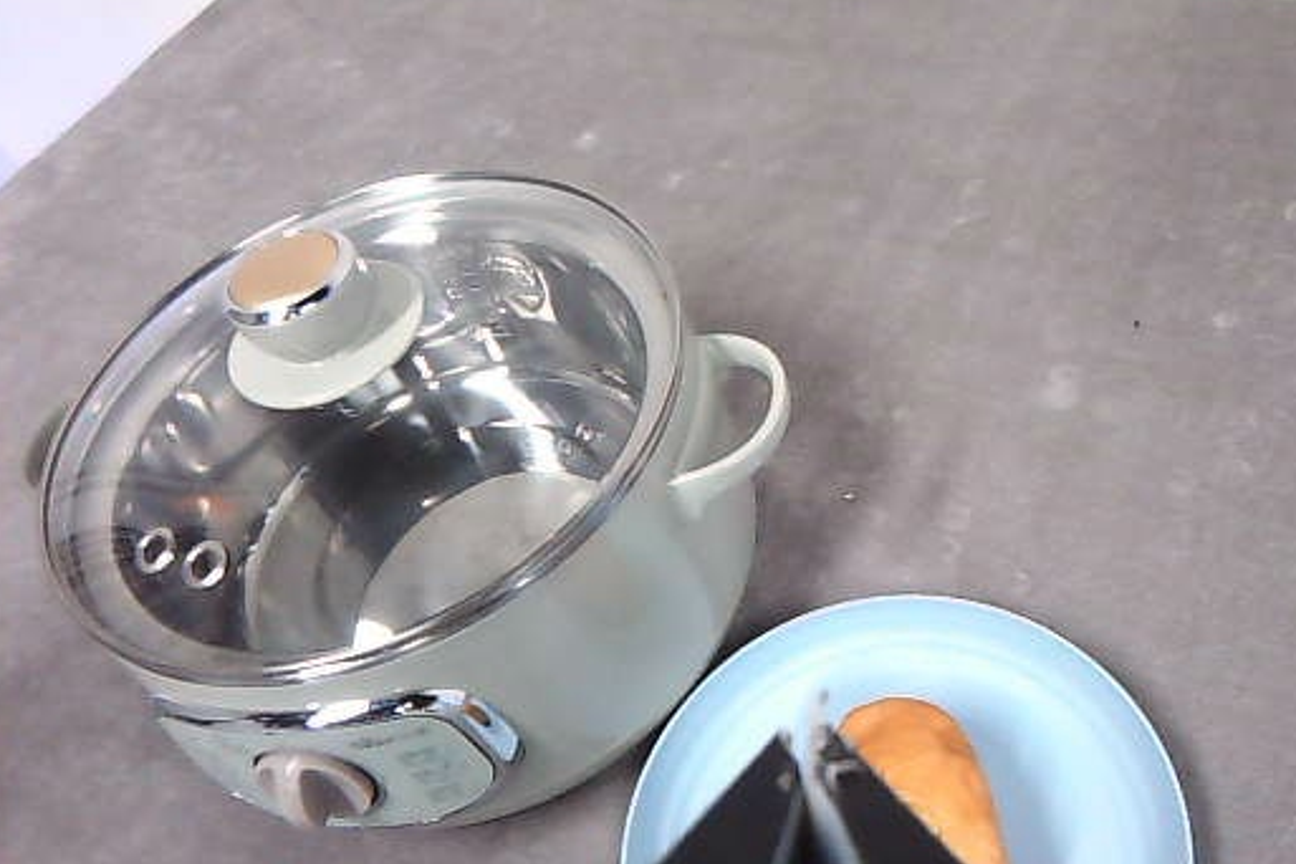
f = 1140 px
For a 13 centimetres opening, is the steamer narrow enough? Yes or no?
No.
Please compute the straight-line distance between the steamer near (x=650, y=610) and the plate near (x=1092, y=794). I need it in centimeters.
17.7
